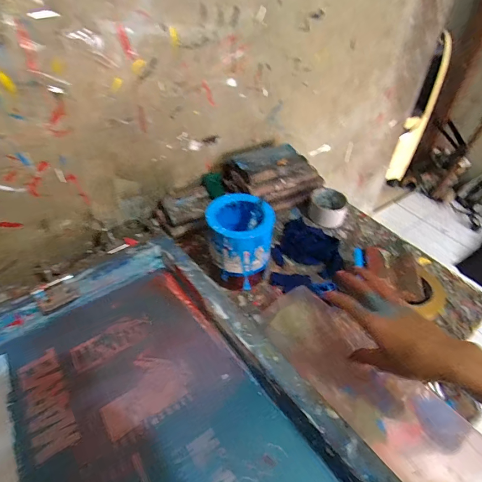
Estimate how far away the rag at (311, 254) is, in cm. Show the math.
Edges: (300, 217), (299, 285)
Actual size ~ 13.2 cm
Size in pixels = sqrt((300 - 299)**2 + (285 - 217)**2) = 68 px
Focal length ~ 330 px
Depth = focal length * actual size / size in pixels = 330 * 13.2 / 68 = 64.1 cm
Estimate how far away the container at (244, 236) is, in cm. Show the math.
Edges: (244, 193), (244, 290)
Actual size ~ 16.9 cm
Size in pixels = 290 - 193 = 97 px
Depth = focal length * actual size / size in pixels = 330 * 16.9 / 97 = 57.5 cm
